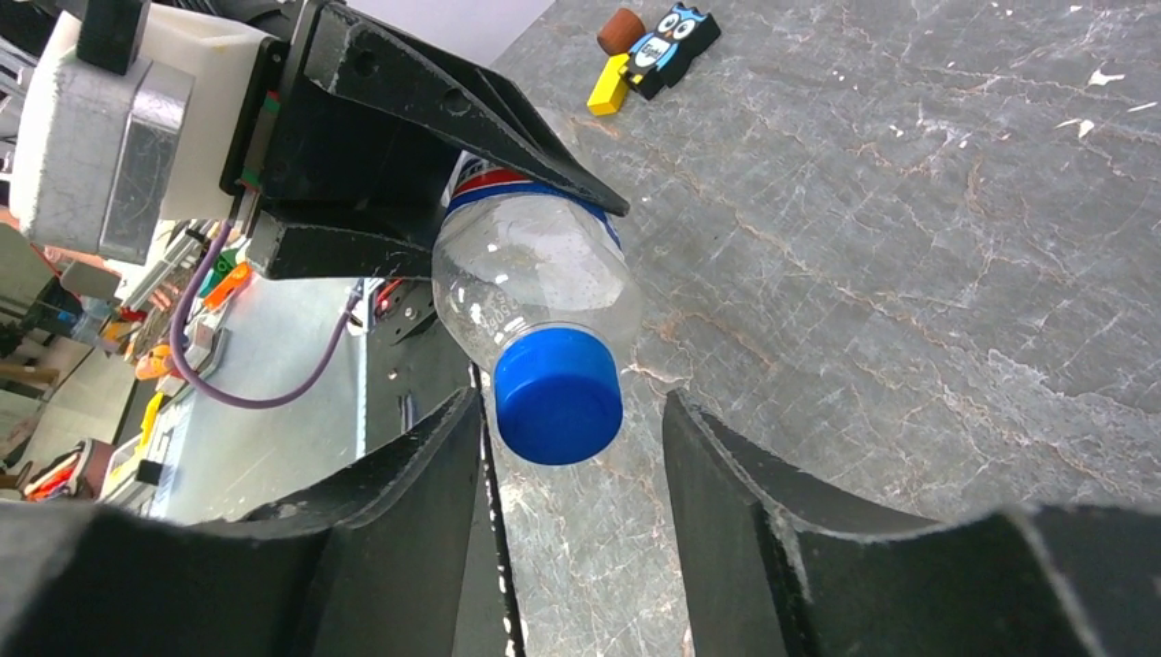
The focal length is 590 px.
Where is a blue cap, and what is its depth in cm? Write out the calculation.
Pixel: (557, 389)
Edge pixels: (548, 329), (567, 463)
Size in the image = √((567 - 548)² + (463 - 329)²) = 135 px
True size ≈ 3.2 cm
Depth = focal length · true size / size in the image = 590 · 3.2 / 135 = 14.0 cm
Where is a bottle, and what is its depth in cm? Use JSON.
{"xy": [534, 288], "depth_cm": 16.3}
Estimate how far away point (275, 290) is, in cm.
75.5
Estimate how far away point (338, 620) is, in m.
0.06
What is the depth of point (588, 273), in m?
0.17
